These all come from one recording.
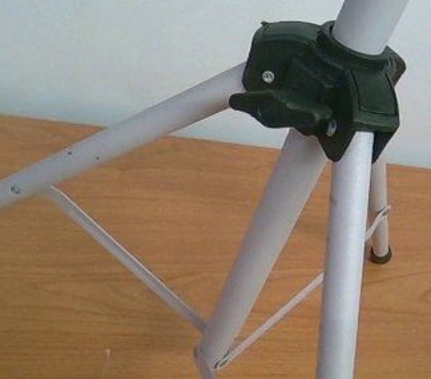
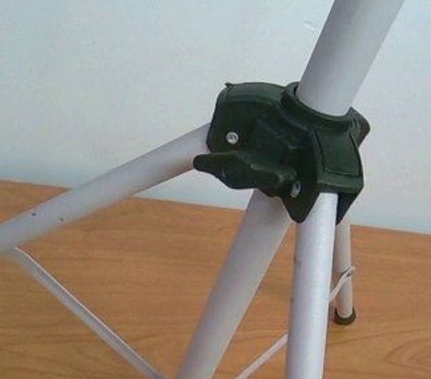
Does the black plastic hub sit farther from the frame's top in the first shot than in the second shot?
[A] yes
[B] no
B
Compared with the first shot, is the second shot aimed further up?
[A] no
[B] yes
B
